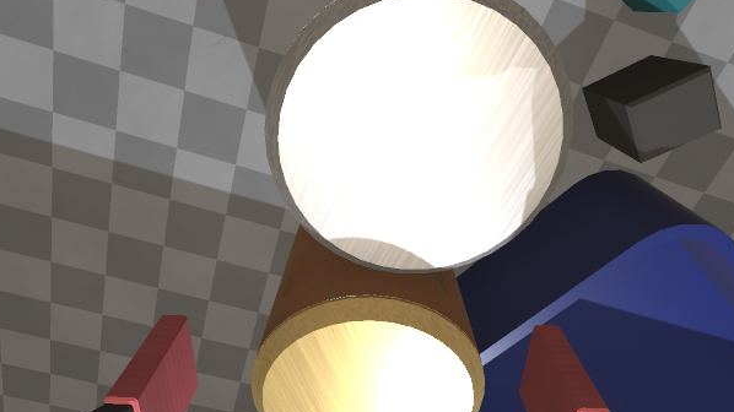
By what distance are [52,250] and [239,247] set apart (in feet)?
0.340

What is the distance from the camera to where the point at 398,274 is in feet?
0.397

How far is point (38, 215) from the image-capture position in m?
0.233

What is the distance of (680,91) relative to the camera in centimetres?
16.3

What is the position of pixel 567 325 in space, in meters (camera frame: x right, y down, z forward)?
(0.119, 0.071, 0.257)

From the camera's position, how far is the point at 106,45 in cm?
19.7

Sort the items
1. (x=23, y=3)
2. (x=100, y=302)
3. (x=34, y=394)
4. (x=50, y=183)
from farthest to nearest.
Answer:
(x=34, y=394) > (x=100, y=302) > (x=50, y=183) > (x=23, y=3)

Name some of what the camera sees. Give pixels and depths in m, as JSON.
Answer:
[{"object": "can", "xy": [365, 347], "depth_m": 0.111}, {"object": "block", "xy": [653, 106], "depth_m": 0.165}, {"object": "bin", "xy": [635, 319], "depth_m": 0.255}]

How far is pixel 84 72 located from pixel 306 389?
0.590 ft

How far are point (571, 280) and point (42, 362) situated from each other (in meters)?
0.313

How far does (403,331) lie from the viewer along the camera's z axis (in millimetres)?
109

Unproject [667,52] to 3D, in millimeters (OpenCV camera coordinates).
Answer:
(136, -70, 195)

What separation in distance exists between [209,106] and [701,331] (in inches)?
12.03

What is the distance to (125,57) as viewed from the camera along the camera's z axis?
0.653 ft

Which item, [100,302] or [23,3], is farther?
[100,302]

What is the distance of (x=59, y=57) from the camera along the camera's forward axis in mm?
199

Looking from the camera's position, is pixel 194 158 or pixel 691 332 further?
pixel 691 332

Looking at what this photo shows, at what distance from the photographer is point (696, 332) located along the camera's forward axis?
25.9 centimetres
